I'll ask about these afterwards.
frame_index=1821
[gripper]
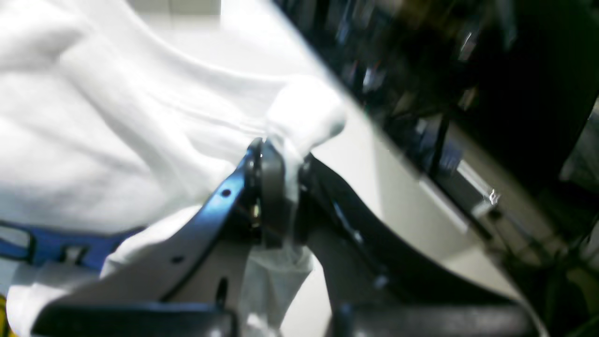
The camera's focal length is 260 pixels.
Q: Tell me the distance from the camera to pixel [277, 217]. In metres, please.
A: ~0.094 m
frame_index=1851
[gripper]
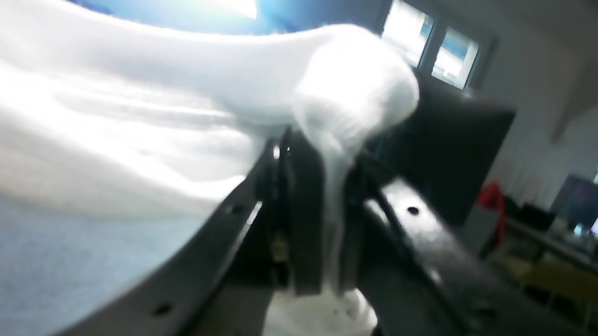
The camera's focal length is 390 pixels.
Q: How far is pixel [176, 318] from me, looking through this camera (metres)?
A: ~0.056 m
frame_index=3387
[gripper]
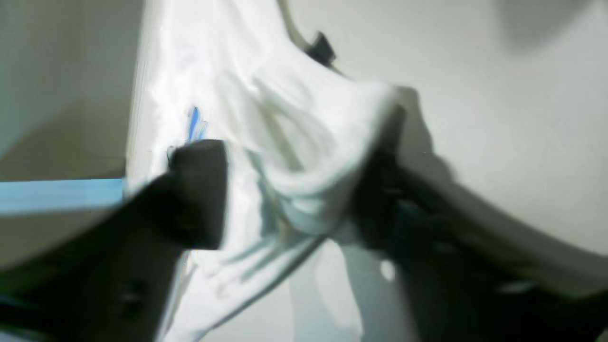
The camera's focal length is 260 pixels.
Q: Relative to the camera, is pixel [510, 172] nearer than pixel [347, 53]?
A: Yes
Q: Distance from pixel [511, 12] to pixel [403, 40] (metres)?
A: ~0.031 m
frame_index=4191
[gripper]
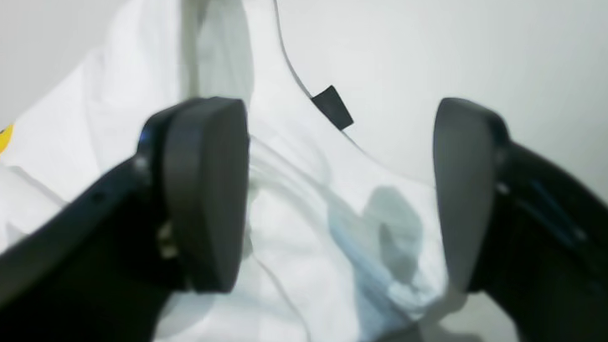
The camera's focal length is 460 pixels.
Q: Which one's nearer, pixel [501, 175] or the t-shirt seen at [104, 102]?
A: Pixel [501, 175]
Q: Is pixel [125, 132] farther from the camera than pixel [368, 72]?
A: Yes
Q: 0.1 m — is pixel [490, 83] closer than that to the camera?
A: No
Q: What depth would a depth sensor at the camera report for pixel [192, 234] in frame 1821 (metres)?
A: ~0.065 m
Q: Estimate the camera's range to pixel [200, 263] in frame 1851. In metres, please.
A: ~0.068 m
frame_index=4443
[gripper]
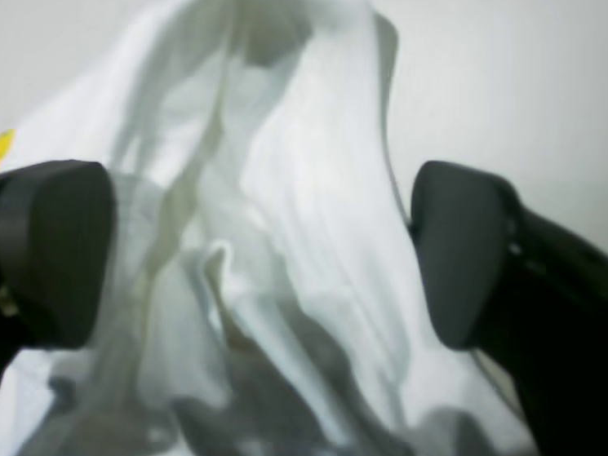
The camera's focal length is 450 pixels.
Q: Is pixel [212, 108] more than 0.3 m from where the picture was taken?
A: No
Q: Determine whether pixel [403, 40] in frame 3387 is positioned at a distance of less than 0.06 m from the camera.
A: No
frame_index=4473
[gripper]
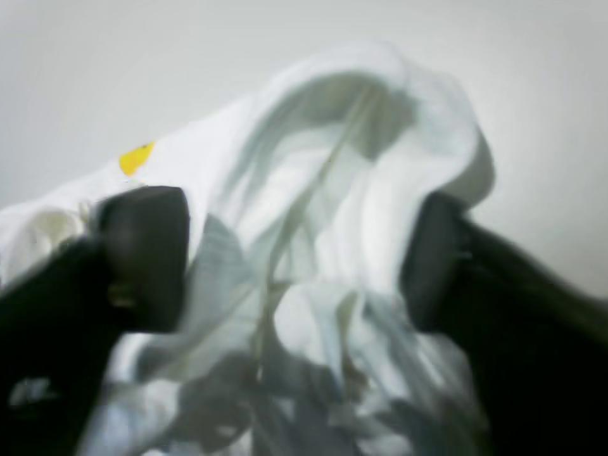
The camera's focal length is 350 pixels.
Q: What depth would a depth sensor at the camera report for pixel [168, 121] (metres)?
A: ~0.177 m
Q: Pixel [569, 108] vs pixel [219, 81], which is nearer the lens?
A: Pixel [569, 108]
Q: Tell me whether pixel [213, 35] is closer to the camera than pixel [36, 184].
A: Yes
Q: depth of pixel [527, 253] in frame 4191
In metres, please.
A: ~0.074 m
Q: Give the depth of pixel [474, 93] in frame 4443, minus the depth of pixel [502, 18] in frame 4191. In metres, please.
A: -0.073 m
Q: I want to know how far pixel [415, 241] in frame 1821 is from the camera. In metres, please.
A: ~0.340 m
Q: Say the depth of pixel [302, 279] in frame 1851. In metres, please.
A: ~0.097 m
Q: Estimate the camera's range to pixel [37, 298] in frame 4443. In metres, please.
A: ~0.070 m
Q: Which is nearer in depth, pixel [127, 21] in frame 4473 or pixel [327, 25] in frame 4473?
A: Pixel [327, 25] in frame 4473
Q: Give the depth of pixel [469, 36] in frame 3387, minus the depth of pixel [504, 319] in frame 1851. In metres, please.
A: 0.024 m
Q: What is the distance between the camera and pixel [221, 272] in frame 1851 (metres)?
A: ~0.066 m
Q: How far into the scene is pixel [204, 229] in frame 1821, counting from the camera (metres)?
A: ~0.066 m
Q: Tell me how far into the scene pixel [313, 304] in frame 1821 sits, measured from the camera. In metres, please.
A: ~0.258 m
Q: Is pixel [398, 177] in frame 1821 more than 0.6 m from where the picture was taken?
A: No
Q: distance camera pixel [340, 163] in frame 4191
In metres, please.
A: ~0.208 m
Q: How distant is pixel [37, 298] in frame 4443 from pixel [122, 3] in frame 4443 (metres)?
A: ~0.143 m
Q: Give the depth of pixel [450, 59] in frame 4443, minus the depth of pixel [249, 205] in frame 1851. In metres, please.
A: 0.032 m
